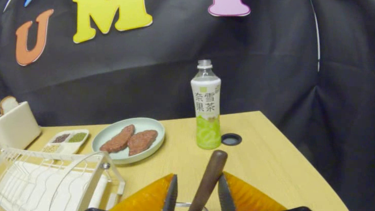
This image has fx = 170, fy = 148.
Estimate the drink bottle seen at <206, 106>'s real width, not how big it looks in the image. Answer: Just about 50 mm.
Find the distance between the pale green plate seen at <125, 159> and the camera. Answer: Somewhere near 304 mm.
